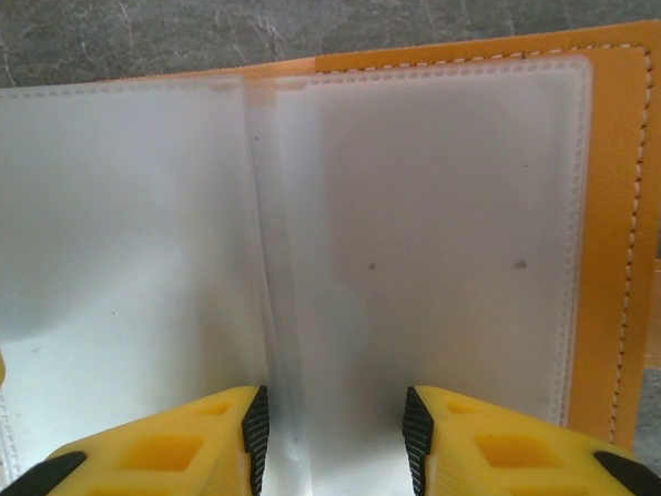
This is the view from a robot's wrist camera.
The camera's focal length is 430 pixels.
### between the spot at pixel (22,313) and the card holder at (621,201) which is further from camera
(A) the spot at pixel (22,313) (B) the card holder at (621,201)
A

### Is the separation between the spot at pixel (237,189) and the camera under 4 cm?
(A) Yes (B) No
B

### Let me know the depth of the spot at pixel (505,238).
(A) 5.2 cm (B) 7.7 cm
B

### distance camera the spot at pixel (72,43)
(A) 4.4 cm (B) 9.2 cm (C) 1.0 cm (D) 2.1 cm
B

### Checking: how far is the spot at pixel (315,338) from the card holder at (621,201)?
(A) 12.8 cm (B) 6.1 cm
B

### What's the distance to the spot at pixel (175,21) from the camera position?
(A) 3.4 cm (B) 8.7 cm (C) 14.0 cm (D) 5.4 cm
B

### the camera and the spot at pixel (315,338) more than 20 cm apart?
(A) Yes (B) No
B

